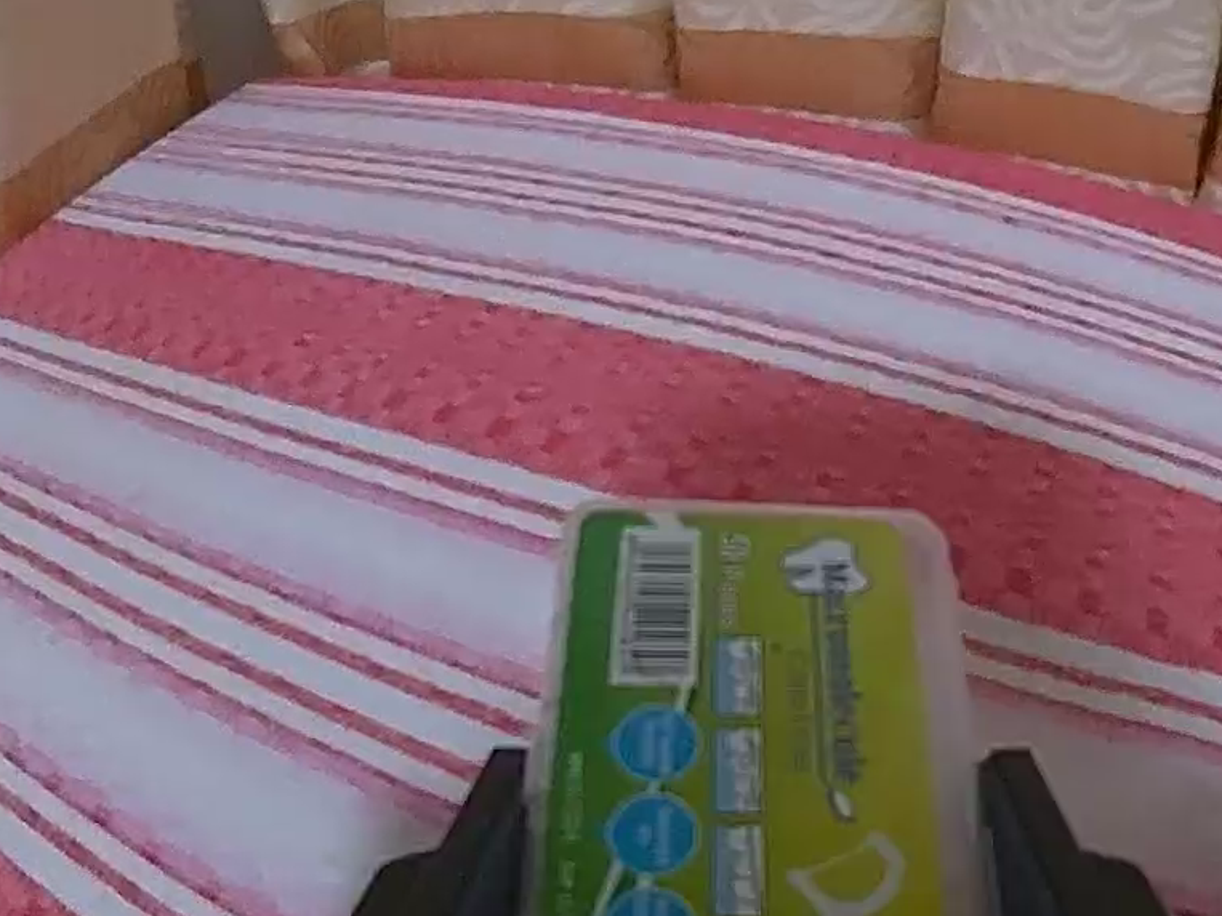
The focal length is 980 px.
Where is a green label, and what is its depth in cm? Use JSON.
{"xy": [737, 871], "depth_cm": 9.8}
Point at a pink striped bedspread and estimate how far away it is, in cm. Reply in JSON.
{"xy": [141, 612], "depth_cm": 16.5}
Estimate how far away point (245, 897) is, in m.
0.129
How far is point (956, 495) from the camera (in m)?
0.198
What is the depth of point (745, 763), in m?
0.106
